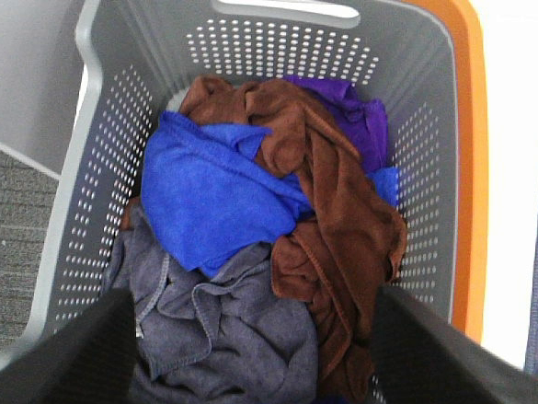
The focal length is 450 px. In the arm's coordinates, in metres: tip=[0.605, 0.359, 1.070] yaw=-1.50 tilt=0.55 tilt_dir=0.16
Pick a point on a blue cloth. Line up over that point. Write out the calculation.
Blue cloth: pixel (211, 202)
Going straight down, the gripper lands at: (261, 295)
Gap right in the image ≈ -0.045 m
Gap up in the image ≈ 0.078 m
Image right, in the arm's axes = (cos(yaw), sin(yaw)) = (cos(-1.50), sin(-1.50)) = (0.071, -0.997)
Image up, in the arm's axes = (-sin(yaw), cos(yaw)) = (0.997, 0.071)
Move = gap right × image right + gap up × image up = -0.045 × (0.071, -0.997) + 0.078 × (0.997, 0.071) = (0.075, 0.050) m
Goal = tip + move = (0.605, 0.359) + (0.075, 0.050) = (0.680, 0.409) m
Distance to move = √(0.075² + 0.050²) = 0.090 m
Lined up already (within 0.02 m)? 0.090 ≥ 0.02, so no
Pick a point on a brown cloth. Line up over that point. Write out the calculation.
Brown cloth: pixel (332, 264)
Going straight down, the gripper lands at: (261, 295)
Gap right in the image ≈ 0.059 m
Gap up in the image ≈ 0.026 m
Image right, in the arm's axes = (cos(yaw), sin(yaw)) = (cos(-1.50), sin(-1.50)) = (0.071, -0.997)
Image up, in the arm's axes = (-sin(yaw), cos(yaw)) = (0.997, 0.071)
Move = gap right × image right + gap up × image up = 0.059 × (0.071, -0.997) + 0.026 × (0.997, 0.071) = (0.030, -0.057) m
Goal = tip + move = (0.605, 0.359) + (0.030, -0.057) = (0.635, 0.302) m
Distance to move = √(0.030² + (-0.057)²) = 0.064 m
Lined up already (within 0.02 m)? 0.064 ≥ 0.02, so no
